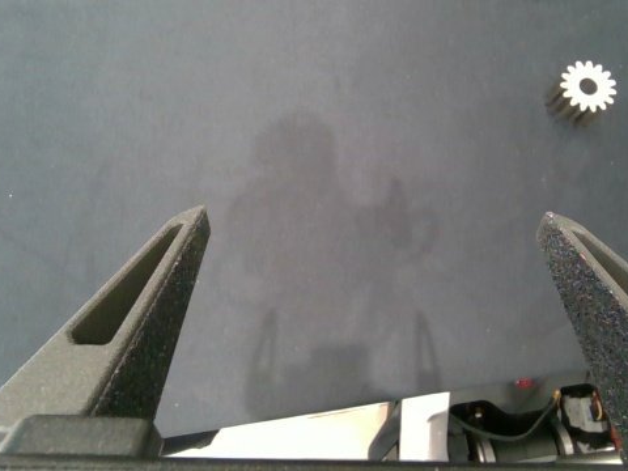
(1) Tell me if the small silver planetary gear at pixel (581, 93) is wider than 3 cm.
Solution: yep
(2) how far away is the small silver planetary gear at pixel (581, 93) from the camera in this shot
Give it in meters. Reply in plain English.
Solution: The camera sees the small silver planetary gear at pixel (581, 93) at a depth of 0.319 m.
